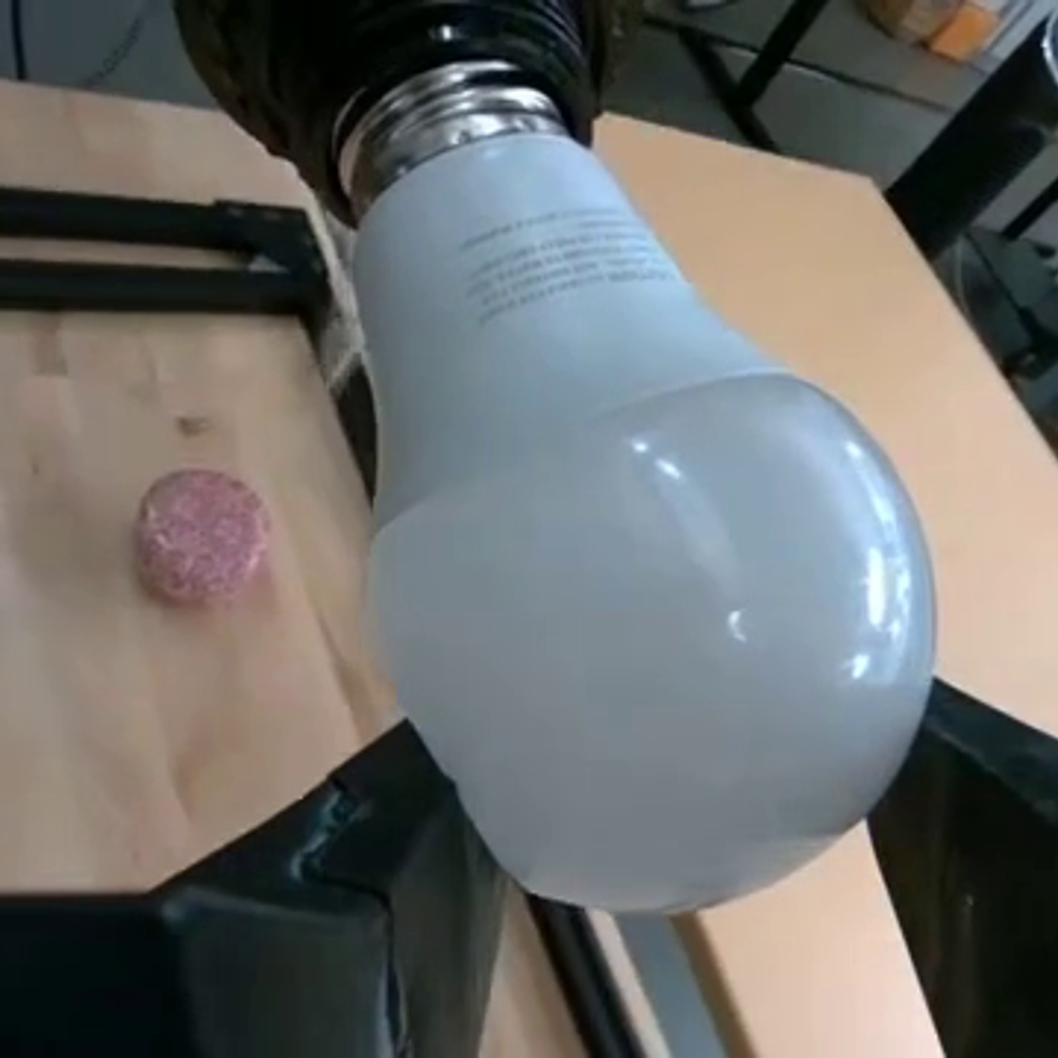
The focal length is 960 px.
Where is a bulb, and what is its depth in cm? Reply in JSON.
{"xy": [653, 571], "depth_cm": 7.8}
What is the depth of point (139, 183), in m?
0.599
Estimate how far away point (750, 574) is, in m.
0.078
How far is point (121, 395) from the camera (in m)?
0.518
